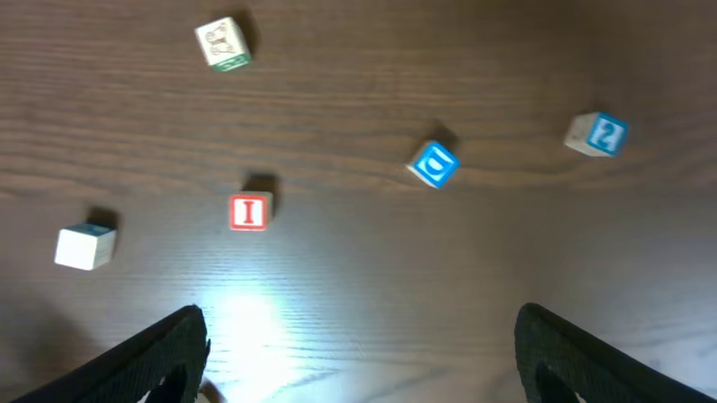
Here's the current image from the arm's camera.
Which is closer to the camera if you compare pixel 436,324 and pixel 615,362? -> Pixel 615,362.
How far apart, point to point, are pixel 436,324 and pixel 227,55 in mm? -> Roughly 307 mm.
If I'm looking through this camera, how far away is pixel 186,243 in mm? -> Roughly 338 mm.
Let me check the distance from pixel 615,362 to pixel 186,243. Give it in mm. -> Roughly 342 mm.
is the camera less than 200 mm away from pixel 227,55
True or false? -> False.
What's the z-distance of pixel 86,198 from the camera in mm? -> Roughly 329 mm.
